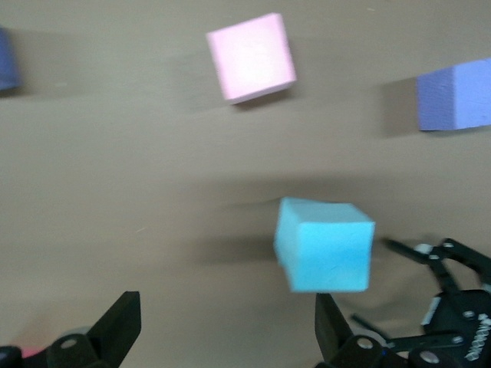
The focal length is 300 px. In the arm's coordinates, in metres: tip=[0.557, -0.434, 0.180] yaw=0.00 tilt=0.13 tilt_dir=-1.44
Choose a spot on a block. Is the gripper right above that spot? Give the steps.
Block: at (249, 50)
Spot straight below the gripper: (236, 206)
Gap right in the image ≈ 0.017 m
Gap up in the image ≈ 0.156 m
Image right, in the arm's axes = (cos(yaw), sin(yaw)) = (cos(0.00), sin(0.00)) = (1.000, 0.000)
Image up, in the arm's axes = (-sin(yaw), cos(yaw)) = (0.000, 1.000)
Move = gap right × image right + gap up × image up = 0.017 × (1.000, 0.000) + 0.156 × (0.000, 1.000) = (0.017, 0.156) m
New position = tip + move = (0.557, -0.434) + (0.017, 0.156) = (0.574, -0.278) m
Length of the move = √(0.017² + 0.156²) = 0.157 m
Lined up (within 0.02 m)? 0.157 ≥ 0.02, so no
